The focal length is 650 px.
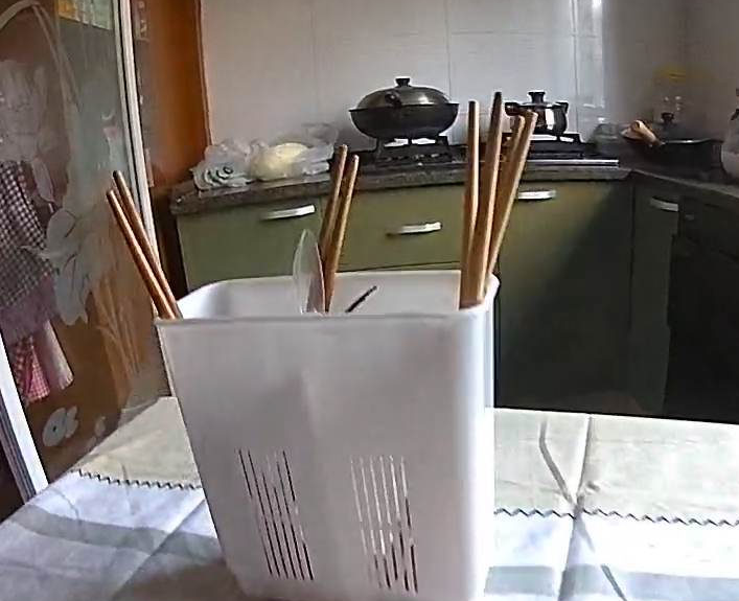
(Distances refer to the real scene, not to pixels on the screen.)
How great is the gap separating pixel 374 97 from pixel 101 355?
1.096 m

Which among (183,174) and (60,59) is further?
(183,174)

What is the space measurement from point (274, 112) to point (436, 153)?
0.620 metres

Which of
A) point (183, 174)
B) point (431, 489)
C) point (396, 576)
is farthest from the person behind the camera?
point (183, 174)

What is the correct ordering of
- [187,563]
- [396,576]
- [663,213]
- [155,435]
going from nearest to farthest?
1. [396,576]
2. [187,563]
3. [155,435]
4. [663,213]

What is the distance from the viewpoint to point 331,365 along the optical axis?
0.250m

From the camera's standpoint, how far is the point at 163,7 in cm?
184.2

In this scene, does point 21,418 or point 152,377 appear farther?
point 152,377

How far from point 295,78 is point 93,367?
133.9 centimetres

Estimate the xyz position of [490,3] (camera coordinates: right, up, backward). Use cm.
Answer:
(39.2, 107.3, -209.0)

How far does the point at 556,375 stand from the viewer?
6.201 ft

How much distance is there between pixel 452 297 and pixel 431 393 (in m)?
0.060

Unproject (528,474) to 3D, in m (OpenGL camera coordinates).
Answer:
(0.104, -0.112, -0.402)

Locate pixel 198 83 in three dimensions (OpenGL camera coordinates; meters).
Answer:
(-0.600, 0.784, -2.130)

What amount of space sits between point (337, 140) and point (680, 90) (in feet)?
4.189

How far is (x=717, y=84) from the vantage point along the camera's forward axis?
74.74 inches

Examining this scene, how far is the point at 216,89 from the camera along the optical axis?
2.159 meters

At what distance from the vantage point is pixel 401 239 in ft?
5.781

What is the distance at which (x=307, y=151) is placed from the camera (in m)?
1.973

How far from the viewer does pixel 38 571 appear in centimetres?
34.9

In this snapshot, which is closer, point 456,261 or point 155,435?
point 155,435

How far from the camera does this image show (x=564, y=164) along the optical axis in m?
1.711

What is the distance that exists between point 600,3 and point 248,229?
4.894ft
